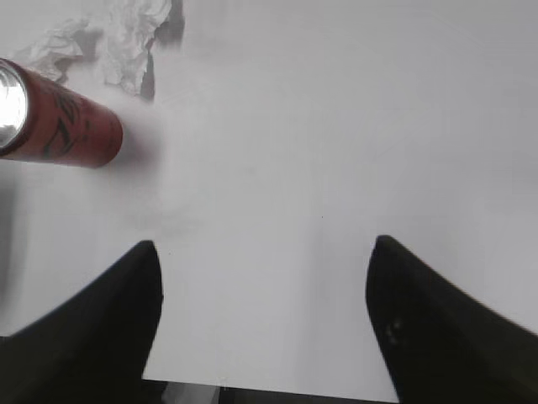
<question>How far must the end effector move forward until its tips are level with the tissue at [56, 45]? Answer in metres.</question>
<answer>That'd be 0.260 m.</answer>
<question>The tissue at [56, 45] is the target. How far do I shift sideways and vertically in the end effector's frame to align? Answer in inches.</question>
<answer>You'd move 6.5 in left and 1.5 in up.</answer>
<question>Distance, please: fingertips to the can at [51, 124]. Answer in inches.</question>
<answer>Looks like 7.5 in.</answer>
